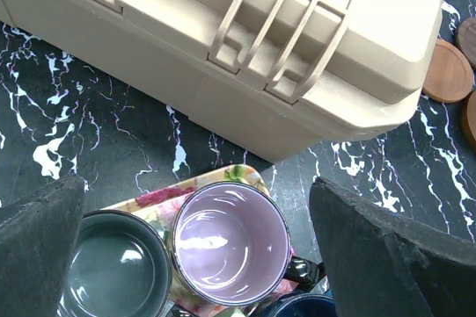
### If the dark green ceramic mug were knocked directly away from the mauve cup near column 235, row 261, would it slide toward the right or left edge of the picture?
left

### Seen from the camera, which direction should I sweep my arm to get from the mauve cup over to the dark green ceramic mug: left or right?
left

